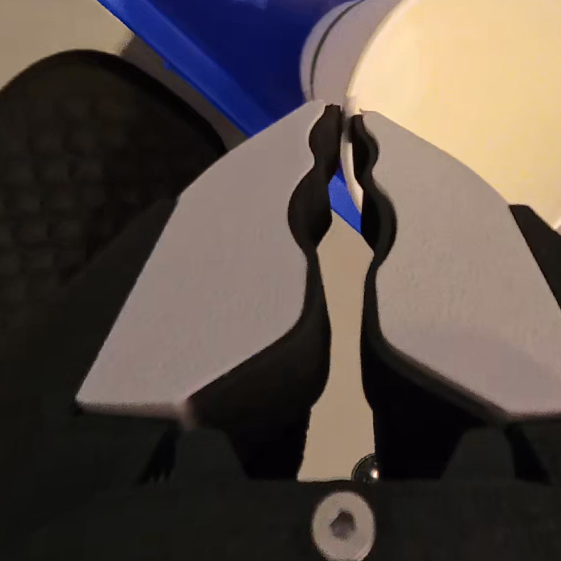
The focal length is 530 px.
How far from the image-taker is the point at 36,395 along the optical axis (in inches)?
2.82

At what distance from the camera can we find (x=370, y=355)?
7.5 cm

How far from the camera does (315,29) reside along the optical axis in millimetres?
219

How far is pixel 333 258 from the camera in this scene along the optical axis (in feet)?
1.153

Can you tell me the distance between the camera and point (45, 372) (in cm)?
7.4

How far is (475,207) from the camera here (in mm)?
90

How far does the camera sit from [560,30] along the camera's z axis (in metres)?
0.134
